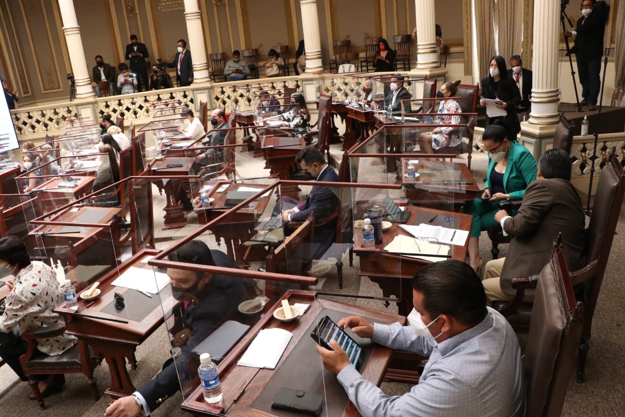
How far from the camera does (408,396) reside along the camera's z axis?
68.0 inches

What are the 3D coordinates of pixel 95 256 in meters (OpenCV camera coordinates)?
(-1.52, 0.34, 3.71)

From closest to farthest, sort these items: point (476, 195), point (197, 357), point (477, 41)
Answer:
point (197, 357) → point (476, 195) → point (477, 41)

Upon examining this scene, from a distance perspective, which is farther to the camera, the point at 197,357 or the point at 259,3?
the point at 259,3

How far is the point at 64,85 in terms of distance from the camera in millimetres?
15586

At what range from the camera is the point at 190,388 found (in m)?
2.13

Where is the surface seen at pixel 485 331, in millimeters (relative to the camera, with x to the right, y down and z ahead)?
(570, 405, 1738)

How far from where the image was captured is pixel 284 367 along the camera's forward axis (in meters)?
2.10

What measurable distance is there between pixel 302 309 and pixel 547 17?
453cm

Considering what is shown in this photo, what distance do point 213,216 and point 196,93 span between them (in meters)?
8.04

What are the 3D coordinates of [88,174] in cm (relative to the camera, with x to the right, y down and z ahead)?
(-272, -41, 640)

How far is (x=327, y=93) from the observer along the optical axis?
1127cm

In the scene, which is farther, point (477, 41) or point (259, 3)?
point (259, 3)

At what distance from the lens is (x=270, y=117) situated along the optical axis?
8.57 m

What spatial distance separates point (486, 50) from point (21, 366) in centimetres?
935

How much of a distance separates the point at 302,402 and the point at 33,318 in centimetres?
210

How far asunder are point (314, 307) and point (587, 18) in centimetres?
652

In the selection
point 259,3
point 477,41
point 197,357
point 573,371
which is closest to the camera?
point 197,357

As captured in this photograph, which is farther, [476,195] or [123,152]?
[123,152]

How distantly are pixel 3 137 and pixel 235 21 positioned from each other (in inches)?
292

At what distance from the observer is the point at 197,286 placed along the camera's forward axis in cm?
220

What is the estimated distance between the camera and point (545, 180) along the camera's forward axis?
9.43 feet

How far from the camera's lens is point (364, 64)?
13.8m
